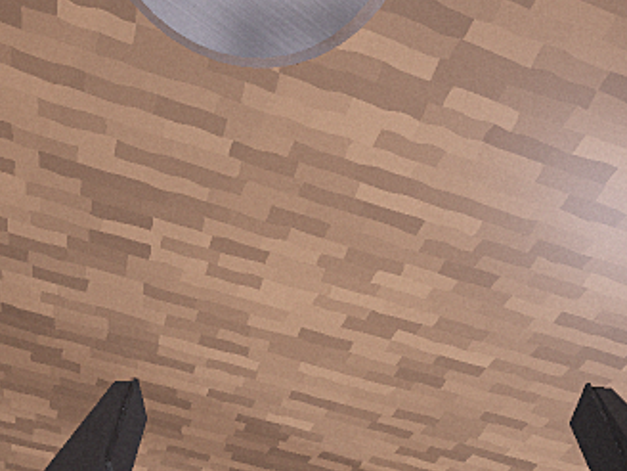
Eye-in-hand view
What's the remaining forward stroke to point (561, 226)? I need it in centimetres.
Point (561, 226): 17 cm.
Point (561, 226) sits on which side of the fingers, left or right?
right
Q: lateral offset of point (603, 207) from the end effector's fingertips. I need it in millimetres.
It's 136 mm right.
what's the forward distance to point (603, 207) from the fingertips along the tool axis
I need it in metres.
Estimated 0.17 m.
